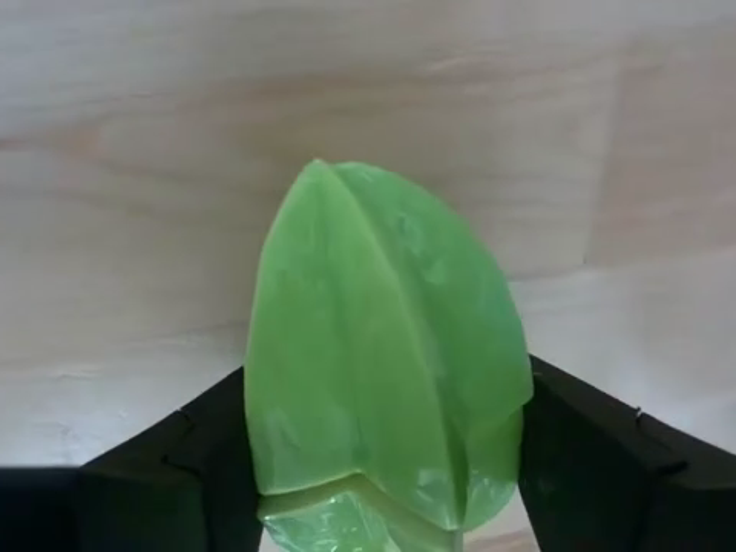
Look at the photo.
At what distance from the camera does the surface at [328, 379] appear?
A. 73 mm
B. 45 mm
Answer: A.
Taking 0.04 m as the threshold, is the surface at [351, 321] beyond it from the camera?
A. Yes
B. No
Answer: A.
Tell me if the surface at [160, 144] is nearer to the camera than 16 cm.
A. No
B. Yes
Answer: B.
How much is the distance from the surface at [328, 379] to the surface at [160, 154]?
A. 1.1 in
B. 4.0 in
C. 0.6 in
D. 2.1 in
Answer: D.
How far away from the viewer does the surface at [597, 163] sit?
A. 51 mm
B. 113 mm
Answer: B.
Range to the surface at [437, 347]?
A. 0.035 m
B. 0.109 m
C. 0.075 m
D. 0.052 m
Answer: C.
